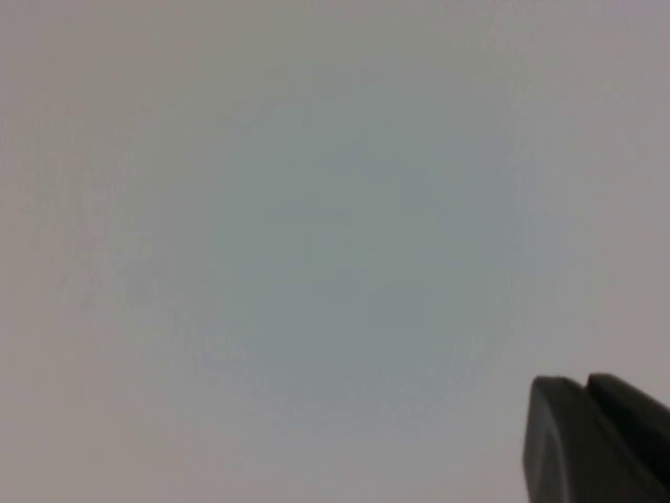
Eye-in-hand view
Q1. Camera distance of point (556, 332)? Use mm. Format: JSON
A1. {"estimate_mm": 448}

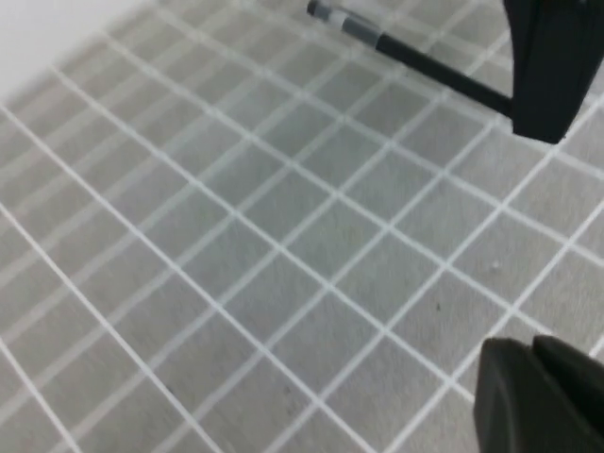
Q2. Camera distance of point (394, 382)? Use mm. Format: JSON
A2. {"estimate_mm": 234}

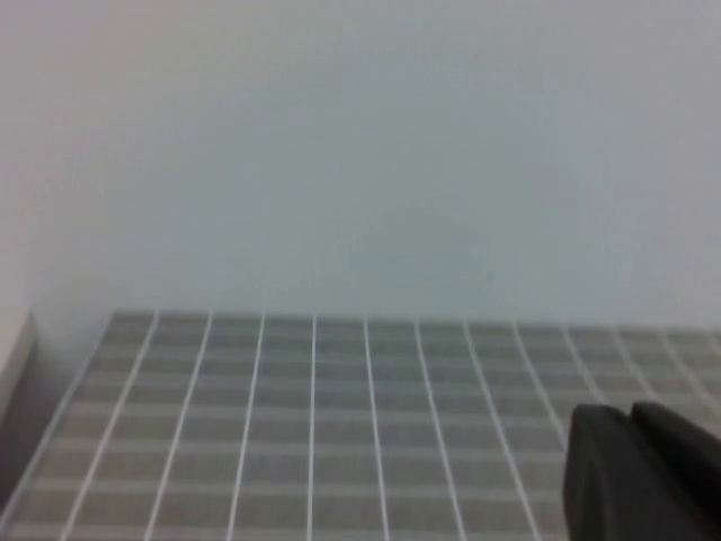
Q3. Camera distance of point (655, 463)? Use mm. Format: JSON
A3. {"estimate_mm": 87}

